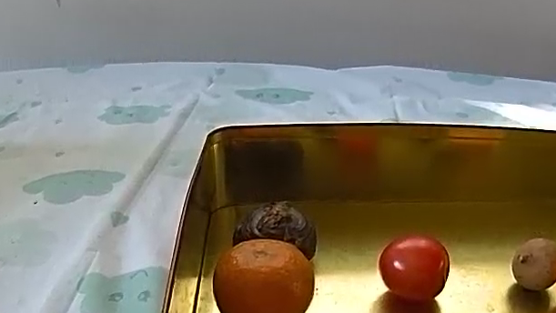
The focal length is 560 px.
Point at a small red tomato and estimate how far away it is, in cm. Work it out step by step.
Position in the image: (412, 262)
Edge pixels: (379, 267), (449, 267)
Size in pixels = 449 - 379 = 70 px
True size ≈ 3.1 cm
Depth = focal length × true size / size in pixels = 560 × 3.1 / 70 = 24.8 cm
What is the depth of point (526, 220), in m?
0.309
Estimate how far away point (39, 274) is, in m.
0.261
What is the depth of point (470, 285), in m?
0.260
